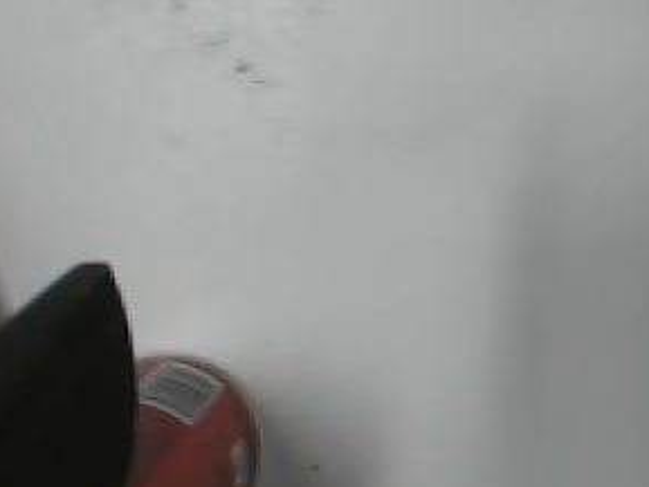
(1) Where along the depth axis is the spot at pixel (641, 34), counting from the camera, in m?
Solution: Somewhere near 0.302 m.
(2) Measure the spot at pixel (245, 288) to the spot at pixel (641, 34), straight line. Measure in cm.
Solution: Approximately 13.6 cm.
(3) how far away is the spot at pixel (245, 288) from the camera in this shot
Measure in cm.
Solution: Maybe 33.0 cm.
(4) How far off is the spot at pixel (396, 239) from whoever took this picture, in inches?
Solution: It's roughly 12.7 in from the lens.
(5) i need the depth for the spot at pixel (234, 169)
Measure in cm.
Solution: Depth: 32.5 cm.
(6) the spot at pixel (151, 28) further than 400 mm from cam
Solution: no
